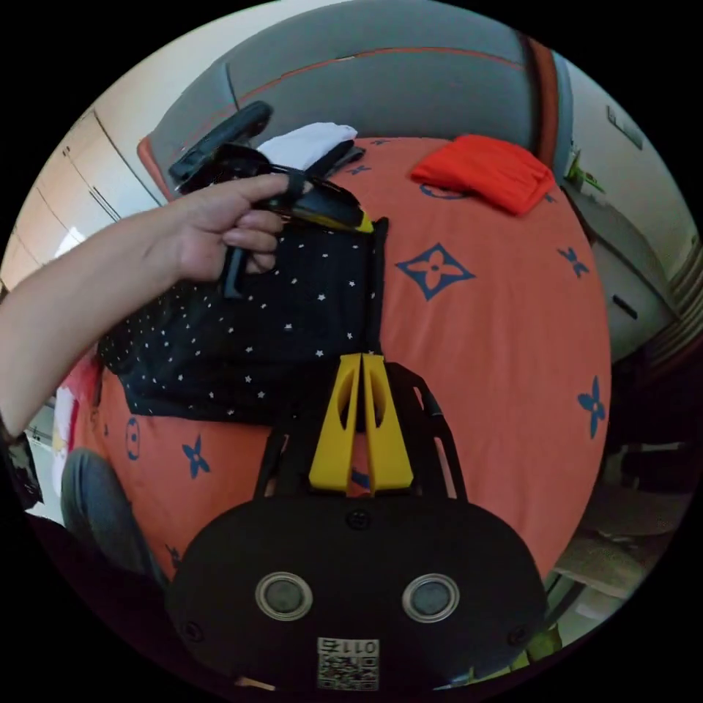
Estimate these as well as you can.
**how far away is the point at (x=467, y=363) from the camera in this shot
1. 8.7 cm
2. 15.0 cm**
2

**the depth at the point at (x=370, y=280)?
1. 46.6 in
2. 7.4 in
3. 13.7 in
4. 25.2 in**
2

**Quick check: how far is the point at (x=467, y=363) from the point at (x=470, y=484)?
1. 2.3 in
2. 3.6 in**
2

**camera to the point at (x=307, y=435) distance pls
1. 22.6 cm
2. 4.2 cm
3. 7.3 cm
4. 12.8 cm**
3

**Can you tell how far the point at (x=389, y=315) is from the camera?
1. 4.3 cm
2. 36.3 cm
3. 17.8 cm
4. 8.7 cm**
3

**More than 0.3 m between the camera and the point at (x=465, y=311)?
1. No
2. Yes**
1

